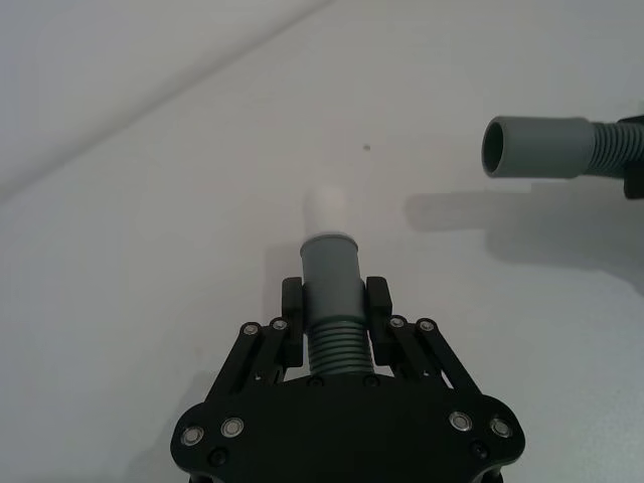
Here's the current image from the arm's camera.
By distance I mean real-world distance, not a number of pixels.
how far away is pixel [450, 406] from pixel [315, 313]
6.2 cm
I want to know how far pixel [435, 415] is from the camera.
9.6 cm
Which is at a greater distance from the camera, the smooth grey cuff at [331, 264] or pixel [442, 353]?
the smooth grey cuff at [331, 264]
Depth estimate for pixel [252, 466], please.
8.5 cm
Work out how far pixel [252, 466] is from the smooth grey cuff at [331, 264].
8.3 cm
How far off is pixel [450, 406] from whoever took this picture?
9.9 cm
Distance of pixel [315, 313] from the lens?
14.8 cm
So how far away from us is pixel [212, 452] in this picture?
9.1 cm
